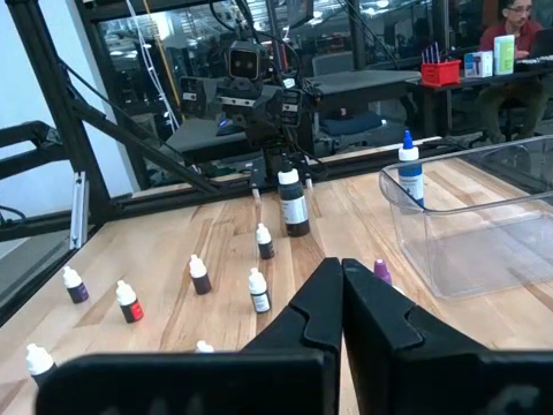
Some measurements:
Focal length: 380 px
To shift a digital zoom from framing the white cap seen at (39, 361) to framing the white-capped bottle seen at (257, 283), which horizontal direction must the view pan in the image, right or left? Right
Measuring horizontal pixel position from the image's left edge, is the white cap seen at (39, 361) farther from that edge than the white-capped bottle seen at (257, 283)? No
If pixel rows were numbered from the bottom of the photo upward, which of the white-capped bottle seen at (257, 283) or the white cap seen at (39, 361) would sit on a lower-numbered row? The white cap
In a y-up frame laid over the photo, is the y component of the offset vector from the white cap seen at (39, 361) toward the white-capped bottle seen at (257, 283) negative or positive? Positive
